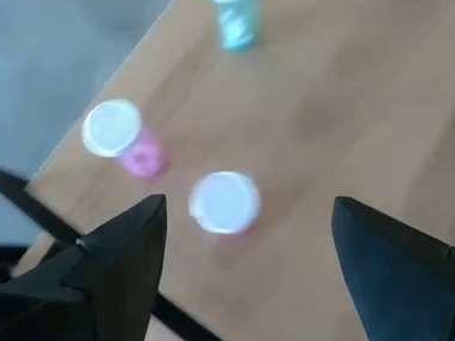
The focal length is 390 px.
Query: Considering the gripper fingers open to 50 millimeters, is the pink bottle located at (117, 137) too wide to fit between them?
Result: no
Query: Which way must the white cap located at (223, 204) move to reach the pink bottle, left or right?
Result: left
Query: quick one: in the image, would the pink bottle go down or up to get to the white cap located at (223, 204)?
Result: down
